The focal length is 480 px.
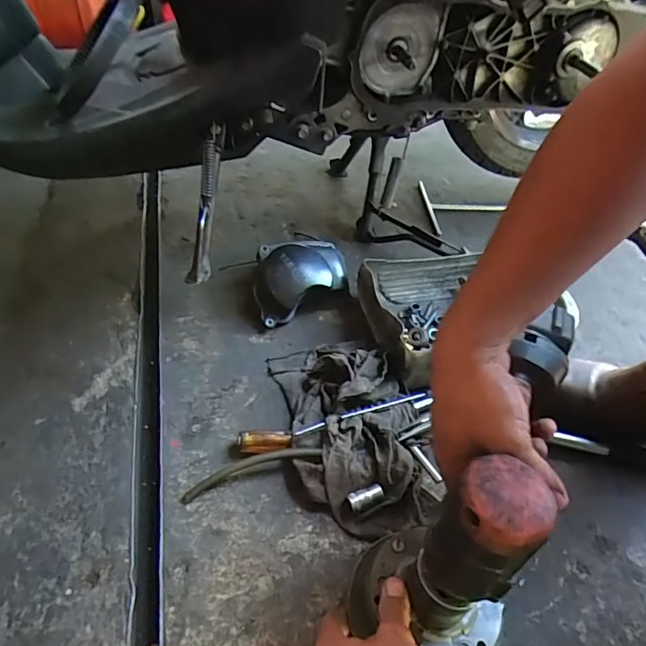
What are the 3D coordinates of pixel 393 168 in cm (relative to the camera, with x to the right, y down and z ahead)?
(11.9, -26.1, 81.9)

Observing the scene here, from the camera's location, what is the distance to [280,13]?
65.1 centimetres

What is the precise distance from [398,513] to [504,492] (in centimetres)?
25.3

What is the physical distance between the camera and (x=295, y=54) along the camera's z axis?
2.041 ft

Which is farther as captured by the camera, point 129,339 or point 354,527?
point 129,339

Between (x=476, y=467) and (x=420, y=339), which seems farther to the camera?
(x=420, y=339)

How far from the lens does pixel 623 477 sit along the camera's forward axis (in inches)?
22.78

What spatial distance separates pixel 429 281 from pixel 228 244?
365 mm

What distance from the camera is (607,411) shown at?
58.2 cm

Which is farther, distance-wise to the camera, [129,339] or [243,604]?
[129,339]

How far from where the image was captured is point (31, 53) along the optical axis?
0.70 m

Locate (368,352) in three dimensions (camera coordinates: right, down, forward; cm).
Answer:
(6.0, 3.8, 63.7)

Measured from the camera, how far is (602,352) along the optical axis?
73.1cm

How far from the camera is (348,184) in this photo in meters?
1.08

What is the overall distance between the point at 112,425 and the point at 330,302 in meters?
0.35

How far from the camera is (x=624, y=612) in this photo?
47.3 centimetres

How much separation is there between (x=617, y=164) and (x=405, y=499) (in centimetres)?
37.9

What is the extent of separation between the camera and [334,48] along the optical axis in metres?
0.69

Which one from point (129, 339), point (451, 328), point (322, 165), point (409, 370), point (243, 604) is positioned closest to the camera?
point (451, 328)

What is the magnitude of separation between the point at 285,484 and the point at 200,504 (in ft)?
0.31

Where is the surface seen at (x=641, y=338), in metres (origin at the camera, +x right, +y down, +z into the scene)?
(0.493, 0.025, 0.747)

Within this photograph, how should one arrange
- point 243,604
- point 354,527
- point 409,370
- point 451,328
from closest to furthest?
point 451,328 < point 243,604 < point 354,527 < point 409,370

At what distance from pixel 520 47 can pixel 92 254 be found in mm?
803
